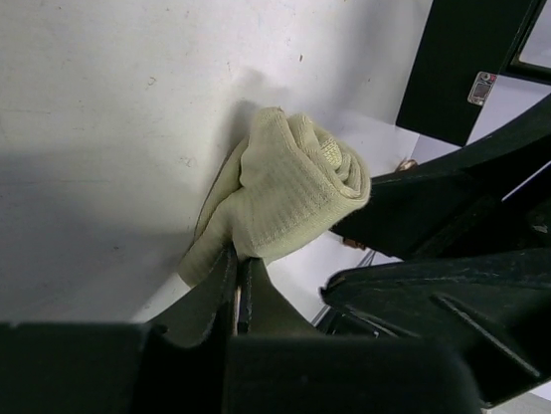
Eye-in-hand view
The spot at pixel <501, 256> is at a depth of 0.124 m.
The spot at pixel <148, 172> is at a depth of 0.111 m.
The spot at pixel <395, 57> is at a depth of 0.316 m.
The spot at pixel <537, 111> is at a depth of 0.165 m.
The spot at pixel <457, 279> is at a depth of 0.121 m.
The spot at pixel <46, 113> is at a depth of 0.077 m.
